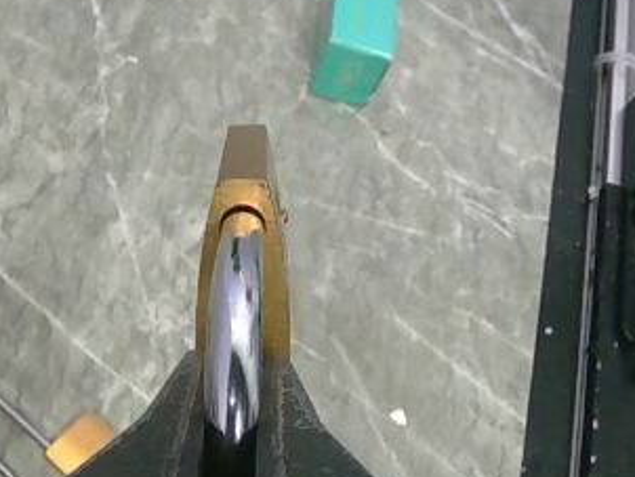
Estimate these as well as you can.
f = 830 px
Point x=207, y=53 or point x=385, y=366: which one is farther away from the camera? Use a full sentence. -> As for point x=207, y=53 and point x=385, y=366, the farther away is point x=207, y=53.
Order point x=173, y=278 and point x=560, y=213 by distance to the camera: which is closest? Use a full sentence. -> Between point x=560, y=213 and point x=173, y=278, the nearer to the camera turns out to be point x=173, y=278.
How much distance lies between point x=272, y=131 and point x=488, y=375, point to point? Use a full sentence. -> The actual distance between point x=272, y=131 and point x=488, y=375 is close to 19.3 cm.
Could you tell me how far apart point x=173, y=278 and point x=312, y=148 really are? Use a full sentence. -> Measured point to point, point x=173, y=278 and point x=312, y=148 are 12.6 cm apart.
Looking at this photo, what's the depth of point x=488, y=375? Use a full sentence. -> Point x=488, y=375 sits 46.6 cm from the camera.
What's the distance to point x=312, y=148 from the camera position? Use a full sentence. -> The image puts point x=312, y=148 at a depth of 50.8 cm.
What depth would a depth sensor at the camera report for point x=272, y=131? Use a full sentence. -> From where the picture was taken, point x=272, y=131 is about 50.6 cm away.
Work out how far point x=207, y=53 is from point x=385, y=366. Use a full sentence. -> The Euclidean distance from point x=207, y=53 to point x=385, y=366 measures 22.6 cm.
